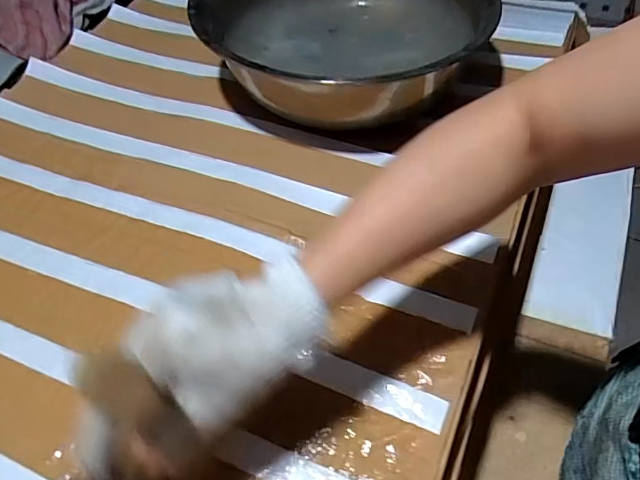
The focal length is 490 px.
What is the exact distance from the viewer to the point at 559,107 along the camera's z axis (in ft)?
0.906

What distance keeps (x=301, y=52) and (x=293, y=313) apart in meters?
0.444

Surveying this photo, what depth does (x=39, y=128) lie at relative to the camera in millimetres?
676

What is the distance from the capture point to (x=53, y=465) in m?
0.384

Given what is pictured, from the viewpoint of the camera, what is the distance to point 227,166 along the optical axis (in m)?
0.578

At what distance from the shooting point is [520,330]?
2.354 feet

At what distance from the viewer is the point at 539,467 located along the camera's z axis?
58.4 centimetres

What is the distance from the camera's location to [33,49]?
156.1 centimetres

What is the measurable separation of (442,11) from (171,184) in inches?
16.44

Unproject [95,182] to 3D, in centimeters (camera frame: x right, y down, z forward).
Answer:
(-25.2, -6.4, 59.8)

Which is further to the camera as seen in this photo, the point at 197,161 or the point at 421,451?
the point at 197,161

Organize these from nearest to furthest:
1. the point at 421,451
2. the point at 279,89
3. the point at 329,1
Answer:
the point at 421,451
the point at 279,89
the point at 329,1

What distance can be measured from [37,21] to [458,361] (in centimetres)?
166.1

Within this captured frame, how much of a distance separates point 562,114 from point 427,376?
23.7 centimetres

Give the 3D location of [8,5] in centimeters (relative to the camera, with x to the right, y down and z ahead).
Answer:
(-90.4, -68.7, 159.5)

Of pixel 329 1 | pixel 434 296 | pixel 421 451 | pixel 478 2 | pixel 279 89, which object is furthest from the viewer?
pixel 329 1

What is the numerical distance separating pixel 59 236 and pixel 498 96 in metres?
0.463

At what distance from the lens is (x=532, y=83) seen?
0.291 m

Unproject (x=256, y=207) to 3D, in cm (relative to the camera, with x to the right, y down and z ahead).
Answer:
(-6.4, -3.4, 53.8)

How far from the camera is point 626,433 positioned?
37.5cm

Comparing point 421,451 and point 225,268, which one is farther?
point 225,268

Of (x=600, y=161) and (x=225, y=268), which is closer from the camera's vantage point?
(x=600, y=161)

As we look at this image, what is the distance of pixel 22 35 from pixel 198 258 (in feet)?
4.694
